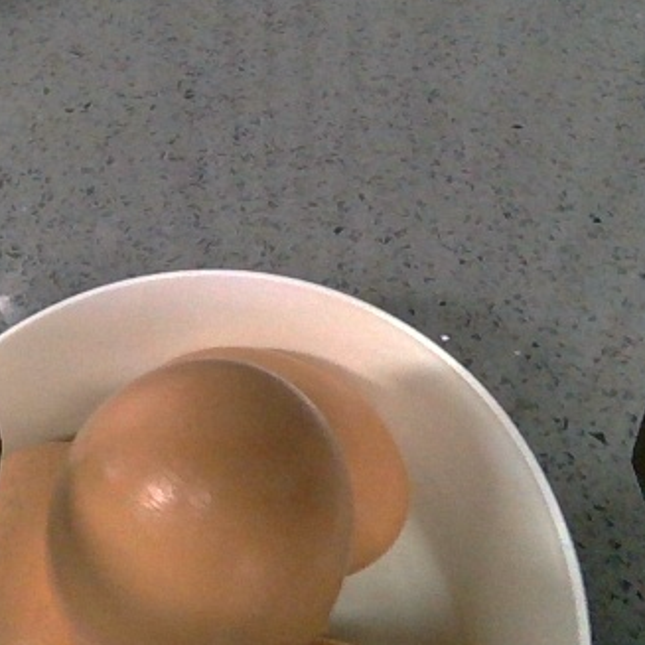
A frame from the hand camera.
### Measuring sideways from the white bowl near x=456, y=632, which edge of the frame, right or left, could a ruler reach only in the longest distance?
Left

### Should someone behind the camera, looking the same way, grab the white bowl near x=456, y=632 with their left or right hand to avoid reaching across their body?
Right

